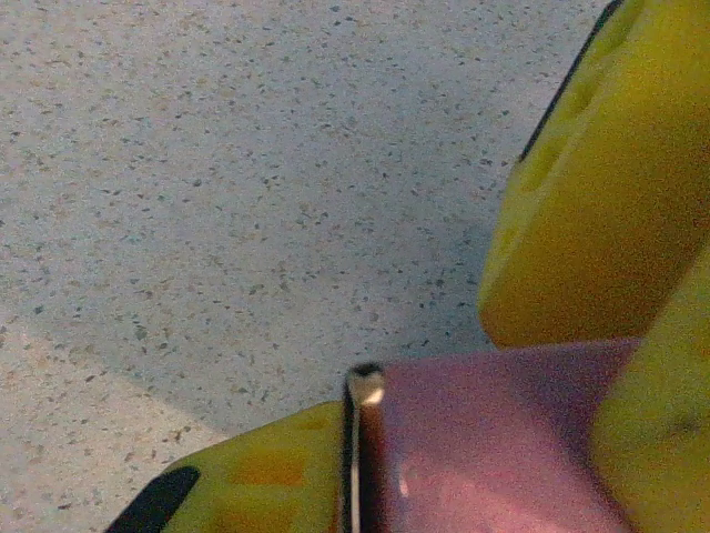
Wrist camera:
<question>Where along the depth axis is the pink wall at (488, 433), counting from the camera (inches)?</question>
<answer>It's 1.9 in away.</answer>
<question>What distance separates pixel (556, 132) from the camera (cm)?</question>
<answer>The depth is 7.5 cm.</answer>
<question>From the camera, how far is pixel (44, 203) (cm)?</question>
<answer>About 17.0 cm.</answer>
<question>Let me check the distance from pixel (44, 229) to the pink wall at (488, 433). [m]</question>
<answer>Around 0.184 m, point to point.</answer>
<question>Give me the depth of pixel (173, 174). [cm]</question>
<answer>It's roughly 17.7 cm from the lens.</answer>
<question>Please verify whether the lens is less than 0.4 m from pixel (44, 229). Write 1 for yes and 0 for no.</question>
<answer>1</answer>
